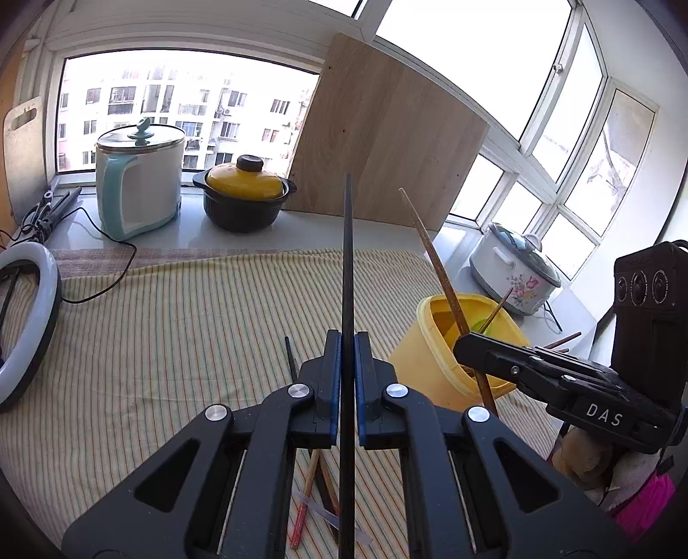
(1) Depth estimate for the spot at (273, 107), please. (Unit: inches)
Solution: About 19.9 in.
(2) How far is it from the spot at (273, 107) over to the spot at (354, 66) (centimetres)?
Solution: About 20.3 cm.
